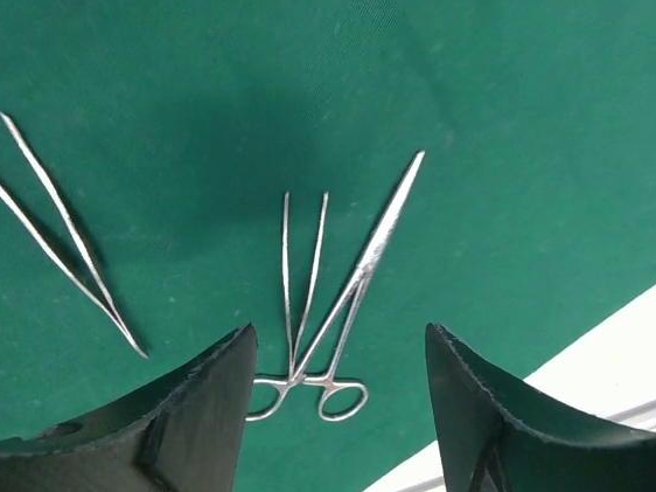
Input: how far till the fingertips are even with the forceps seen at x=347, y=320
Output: 39 mm
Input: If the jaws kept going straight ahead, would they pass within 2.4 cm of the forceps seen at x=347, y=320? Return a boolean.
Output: False
